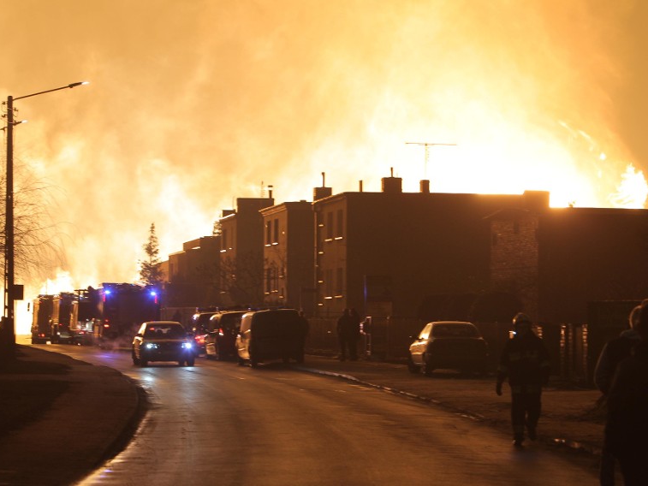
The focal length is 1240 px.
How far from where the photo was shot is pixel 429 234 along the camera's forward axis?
77242mm

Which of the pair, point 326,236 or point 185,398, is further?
point 326,236

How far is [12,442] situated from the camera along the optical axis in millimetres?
16655

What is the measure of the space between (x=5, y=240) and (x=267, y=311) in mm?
9661

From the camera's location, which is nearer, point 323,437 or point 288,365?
point 323,437

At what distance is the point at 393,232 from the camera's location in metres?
76.5

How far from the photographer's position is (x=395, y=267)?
250ft

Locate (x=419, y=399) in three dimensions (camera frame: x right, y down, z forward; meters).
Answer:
(2.06, 3.39, 26.85)

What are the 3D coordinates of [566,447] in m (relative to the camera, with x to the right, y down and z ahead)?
(3.36, 2.84, 17.20)

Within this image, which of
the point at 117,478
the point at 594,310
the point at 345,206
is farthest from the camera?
the point at 345,206

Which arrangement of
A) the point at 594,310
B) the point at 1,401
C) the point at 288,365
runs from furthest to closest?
the point at 288,365 > the point at 594,310 > the point at 1,401

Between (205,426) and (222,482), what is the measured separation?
22.8 feet

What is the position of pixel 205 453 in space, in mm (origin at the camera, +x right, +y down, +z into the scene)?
(-1550, 2738, 16098)

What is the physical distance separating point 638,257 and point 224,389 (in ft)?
125

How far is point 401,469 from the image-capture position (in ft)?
47.2

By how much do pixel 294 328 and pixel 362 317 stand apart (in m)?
27.6

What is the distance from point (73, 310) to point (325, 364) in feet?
116

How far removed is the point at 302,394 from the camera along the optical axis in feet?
91.4

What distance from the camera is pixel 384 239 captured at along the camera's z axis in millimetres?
75907

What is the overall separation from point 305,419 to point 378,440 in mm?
3655

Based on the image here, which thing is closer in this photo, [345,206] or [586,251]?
[586,251]

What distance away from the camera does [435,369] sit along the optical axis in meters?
36.7

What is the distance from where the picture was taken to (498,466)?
14.8 m
